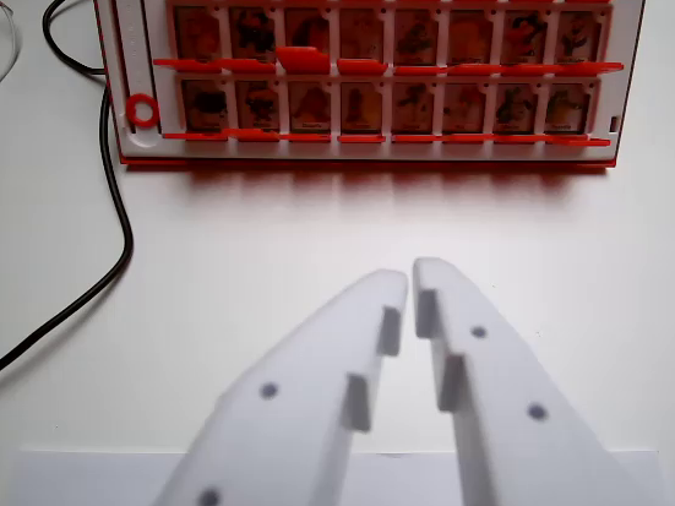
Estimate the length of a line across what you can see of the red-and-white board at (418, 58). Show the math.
Physical size ≈ 30.6 cm
Opposite edges: (103, 58), (635, 58)
Size in the image = 635 - 103 = 532 px
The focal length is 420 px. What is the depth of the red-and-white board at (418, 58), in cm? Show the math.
Depth = focal length * physical size / size in the image = 420 * 30.6 / 532 = 24.2 cm
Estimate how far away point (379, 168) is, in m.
0.275
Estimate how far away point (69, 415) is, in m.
0.198
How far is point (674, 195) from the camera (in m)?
0.268
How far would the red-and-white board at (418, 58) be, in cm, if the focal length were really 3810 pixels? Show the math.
Depth = focal length * physical size / size in the image = 3810 * 30.6 / 532 = 219.1 cm
